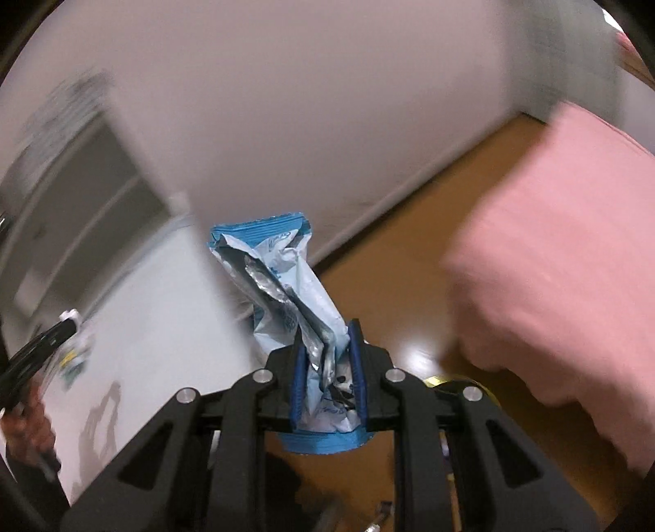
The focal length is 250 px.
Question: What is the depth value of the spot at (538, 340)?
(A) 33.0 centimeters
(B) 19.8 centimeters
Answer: (A) 33.0 centimeters

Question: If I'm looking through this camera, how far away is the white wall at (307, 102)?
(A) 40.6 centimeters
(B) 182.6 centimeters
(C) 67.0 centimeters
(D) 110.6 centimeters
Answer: (C) 67.0 centimeters

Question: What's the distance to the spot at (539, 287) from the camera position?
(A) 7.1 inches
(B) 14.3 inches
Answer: (B) 14.3 inches

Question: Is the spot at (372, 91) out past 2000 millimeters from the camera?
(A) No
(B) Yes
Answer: (A) No

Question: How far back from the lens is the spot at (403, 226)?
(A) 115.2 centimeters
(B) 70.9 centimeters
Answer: (A) 115.2 centimeters

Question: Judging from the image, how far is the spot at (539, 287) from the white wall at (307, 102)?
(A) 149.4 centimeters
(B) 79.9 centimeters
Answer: (B) 79.9 centimeters

